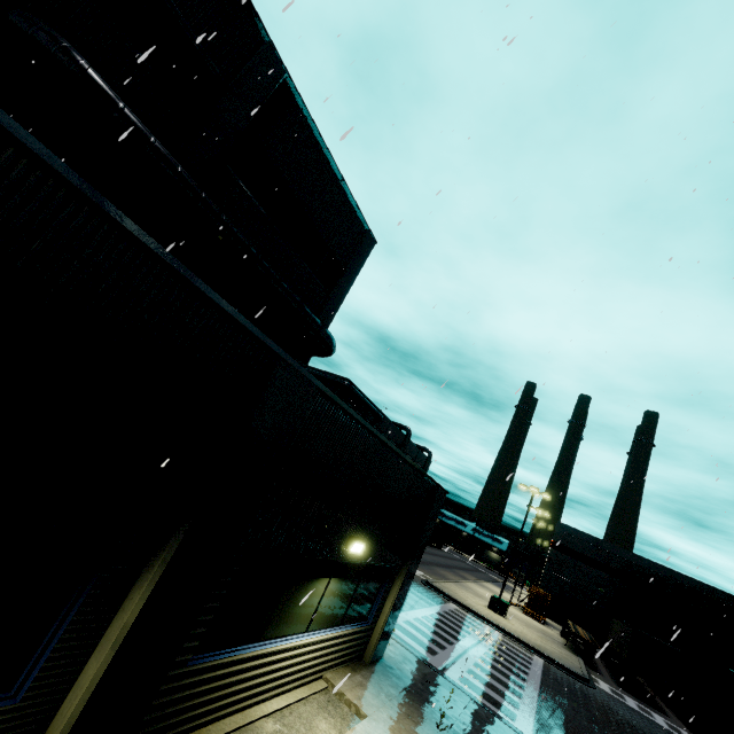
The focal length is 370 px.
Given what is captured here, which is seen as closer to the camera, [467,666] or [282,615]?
[282,615]

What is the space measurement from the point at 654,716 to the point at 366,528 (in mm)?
27921

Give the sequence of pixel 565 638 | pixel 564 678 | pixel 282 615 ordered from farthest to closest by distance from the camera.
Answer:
pixel 565 638, pixel 564 678, pixel 282 615

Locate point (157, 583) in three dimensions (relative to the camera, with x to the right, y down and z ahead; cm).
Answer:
(-225, 232, 394)

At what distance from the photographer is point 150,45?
962cm

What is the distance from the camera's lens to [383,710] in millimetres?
7902

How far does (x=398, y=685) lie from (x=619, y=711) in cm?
1832

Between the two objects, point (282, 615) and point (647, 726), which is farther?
point (647, 726)

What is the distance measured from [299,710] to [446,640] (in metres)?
11.8

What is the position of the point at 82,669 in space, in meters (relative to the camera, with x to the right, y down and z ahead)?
(-2.89, 3.07, 3.72)

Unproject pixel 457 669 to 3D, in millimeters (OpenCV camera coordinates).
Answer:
(3264, 10956, 13305)

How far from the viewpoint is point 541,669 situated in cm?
1948

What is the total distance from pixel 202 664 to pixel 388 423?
181ft

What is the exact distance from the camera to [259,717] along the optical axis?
6.10 metres

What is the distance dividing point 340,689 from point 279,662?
90.1 inches

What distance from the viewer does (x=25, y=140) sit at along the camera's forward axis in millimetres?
2352

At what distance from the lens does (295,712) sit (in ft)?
22.0

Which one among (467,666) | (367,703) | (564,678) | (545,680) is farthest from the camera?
(564,678)

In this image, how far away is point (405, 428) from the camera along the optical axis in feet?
210

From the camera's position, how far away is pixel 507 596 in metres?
44.3

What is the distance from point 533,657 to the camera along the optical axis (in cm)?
2116

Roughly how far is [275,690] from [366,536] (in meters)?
3.09

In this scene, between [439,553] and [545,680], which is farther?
[439,553]
